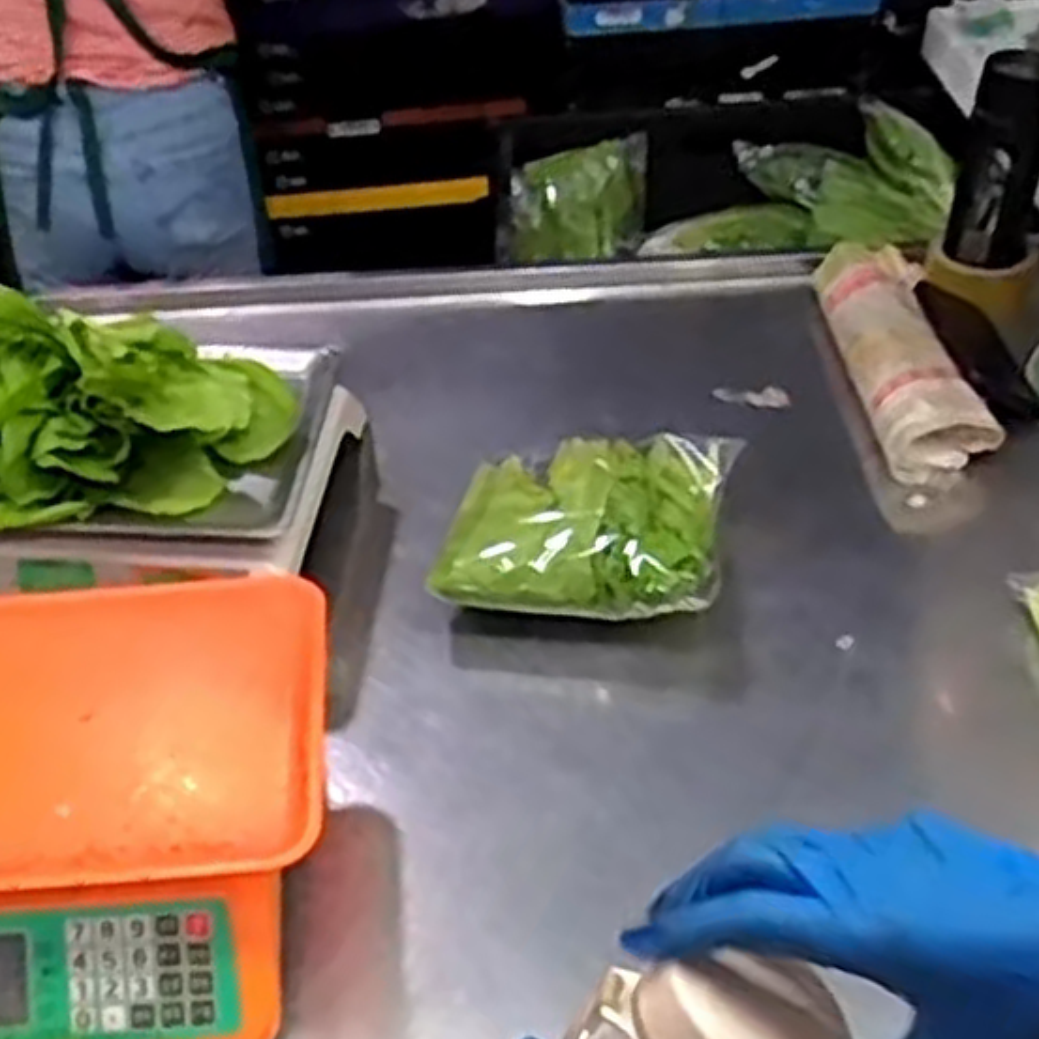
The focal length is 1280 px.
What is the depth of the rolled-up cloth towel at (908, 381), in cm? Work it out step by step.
Opposite edges: (832, 248), (958, 478)
Physical size ≈ 23.4 cm
Apparent size = √((958 − 832)² + (478 − 248)²) = 262 px
Depth = focal length × physical size ÷ apparent size = 1280 × 23.4 ÷ 262 = 114.3 cm
